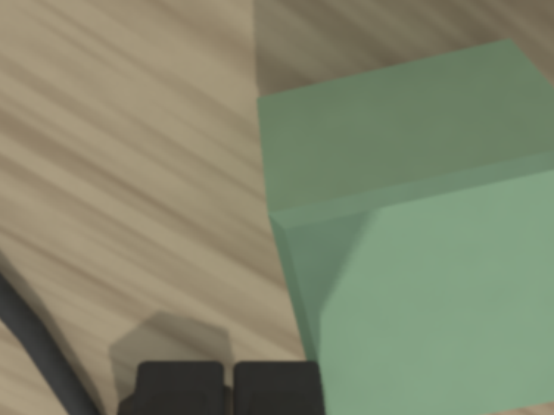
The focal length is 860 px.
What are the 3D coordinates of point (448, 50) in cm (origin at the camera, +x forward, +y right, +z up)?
(11.6, 2.3, 2.1)

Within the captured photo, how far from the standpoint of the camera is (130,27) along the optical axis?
11.2 centimetres

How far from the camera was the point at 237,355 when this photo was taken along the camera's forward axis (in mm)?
139

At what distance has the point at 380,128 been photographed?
0.328ft

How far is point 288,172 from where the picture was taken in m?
0.096

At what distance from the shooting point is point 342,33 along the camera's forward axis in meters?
0.114

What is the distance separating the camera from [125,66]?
11.4 cm

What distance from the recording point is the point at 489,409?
0.336ft

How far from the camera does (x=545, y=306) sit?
0.095m
